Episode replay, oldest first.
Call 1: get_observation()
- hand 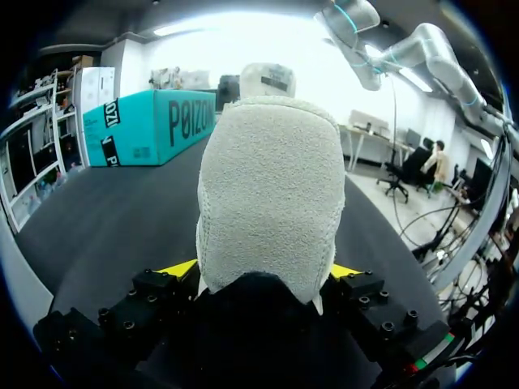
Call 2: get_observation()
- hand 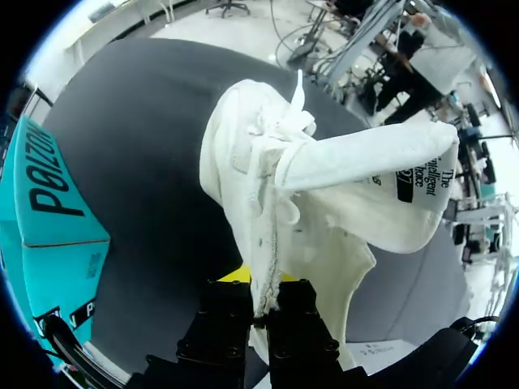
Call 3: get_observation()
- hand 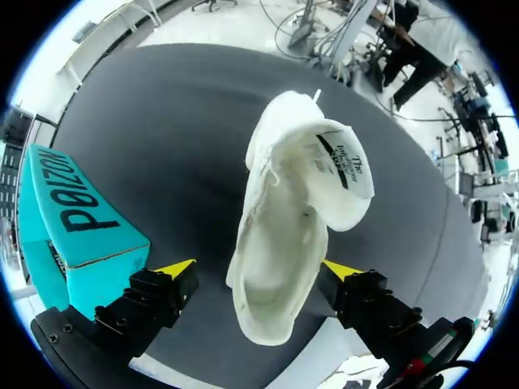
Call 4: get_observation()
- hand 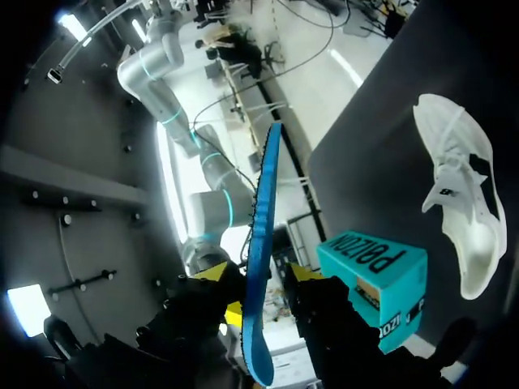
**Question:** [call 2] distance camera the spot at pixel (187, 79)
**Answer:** 22.4 cm

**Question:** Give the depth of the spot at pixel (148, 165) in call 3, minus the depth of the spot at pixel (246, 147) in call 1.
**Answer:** 16.1 cm

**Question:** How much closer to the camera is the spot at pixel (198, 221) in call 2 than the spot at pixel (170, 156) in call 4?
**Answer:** 294.1 cm

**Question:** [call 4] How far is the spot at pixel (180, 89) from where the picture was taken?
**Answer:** 332.7 cm

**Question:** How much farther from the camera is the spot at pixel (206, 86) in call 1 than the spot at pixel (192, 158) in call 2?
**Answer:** 205.9 cm

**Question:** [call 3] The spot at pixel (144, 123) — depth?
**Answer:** 22.8 cm

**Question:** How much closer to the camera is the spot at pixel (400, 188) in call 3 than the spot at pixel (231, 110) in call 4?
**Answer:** 280.7 cm

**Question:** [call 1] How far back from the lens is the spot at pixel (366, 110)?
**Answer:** 263.3 cm

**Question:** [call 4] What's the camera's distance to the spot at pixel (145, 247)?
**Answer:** 256.2 cm

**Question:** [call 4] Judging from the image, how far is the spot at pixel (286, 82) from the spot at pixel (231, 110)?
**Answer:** 127.9 cm

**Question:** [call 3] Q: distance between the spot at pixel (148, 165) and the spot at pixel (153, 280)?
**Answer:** 22.1 cm

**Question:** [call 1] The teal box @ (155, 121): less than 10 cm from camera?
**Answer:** Nope

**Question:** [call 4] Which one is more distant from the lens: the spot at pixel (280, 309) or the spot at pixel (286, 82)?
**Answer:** The spot at pixel (280, 309)

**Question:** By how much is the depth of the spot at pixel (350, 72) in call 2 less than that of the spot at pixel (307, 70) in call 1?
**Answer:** 151.9 cm

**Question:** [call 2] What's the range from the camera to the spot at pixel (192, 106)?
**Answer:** 21.8 cm

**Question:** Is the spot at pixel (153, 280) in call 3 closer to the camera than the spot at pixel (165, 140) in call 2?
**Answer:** Yep

